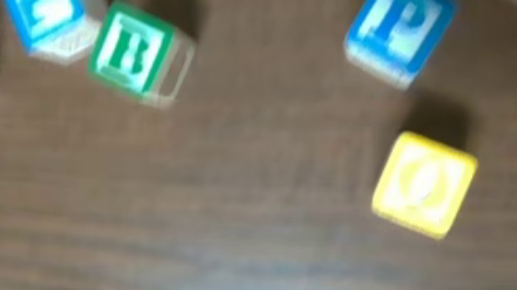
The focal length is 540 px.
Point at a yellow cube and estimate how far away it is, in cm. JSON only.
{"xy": [423, 186], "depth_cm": 19.8}
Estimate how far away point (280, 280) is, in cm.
24.2
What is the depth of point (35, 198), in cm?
26.2
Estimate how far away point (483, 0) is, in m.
0.220
